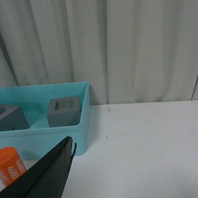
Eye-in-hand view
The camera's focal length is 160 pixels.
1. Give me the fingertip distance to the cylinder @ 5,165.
Approximately 320 millimetres
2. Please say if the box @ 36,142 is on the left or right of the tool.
Left
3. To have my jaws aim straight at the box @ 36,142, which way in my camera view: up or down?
Down
